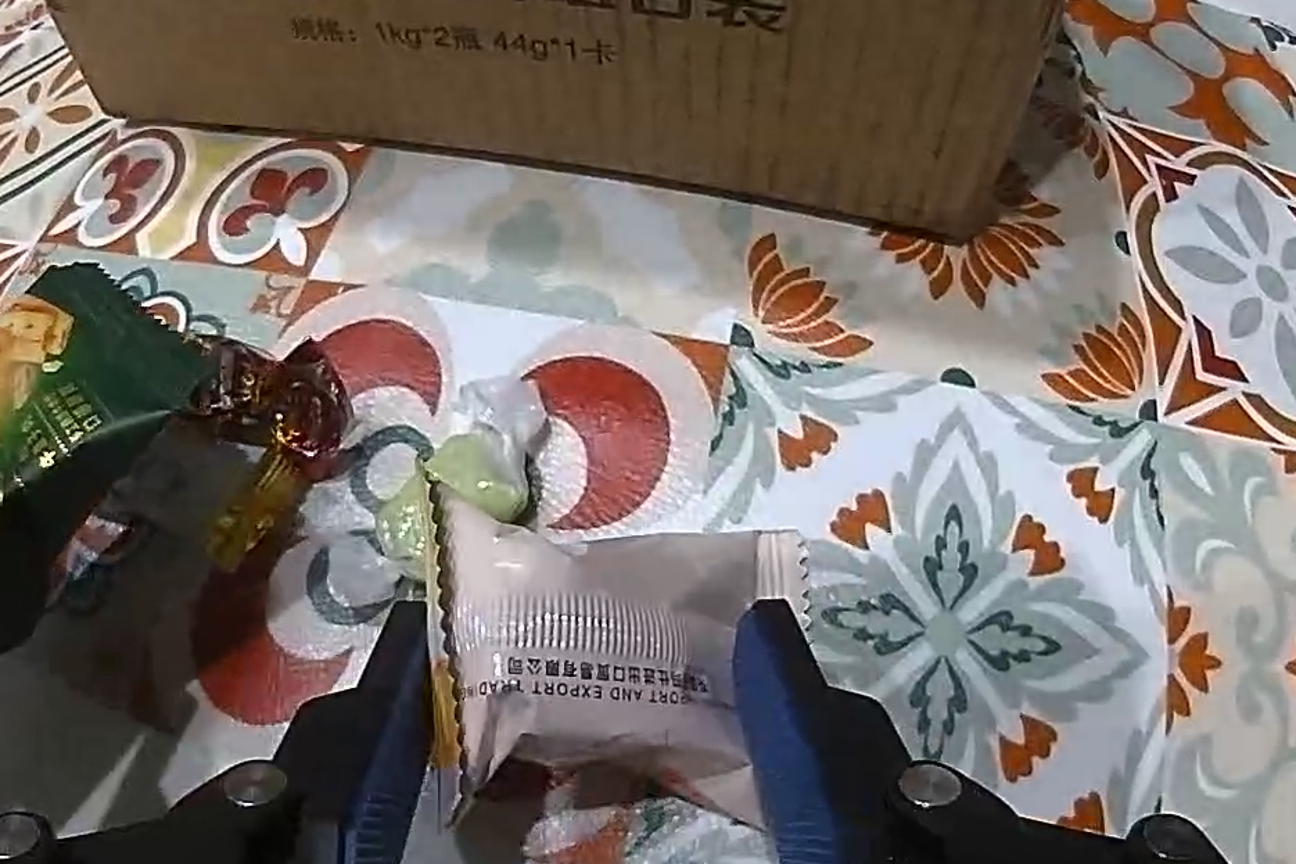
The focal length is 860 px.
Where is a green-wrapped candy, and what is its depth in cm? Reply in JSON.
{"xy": [488, 472], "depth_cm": 14.1}
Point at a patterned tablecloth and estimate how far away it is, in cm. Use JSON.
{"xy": [1257, 298], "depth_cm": 16.2}
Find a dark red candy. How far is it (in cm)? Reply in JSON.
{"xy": [280, 402], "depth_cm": 14.8}
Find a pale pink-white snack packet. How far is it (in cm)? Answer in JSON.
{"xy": [620, 617], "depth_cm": 11.8}
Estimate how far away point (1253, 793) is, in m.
0.108
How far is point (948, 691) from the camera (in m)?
0.127
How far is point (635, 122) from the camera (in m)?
0.168
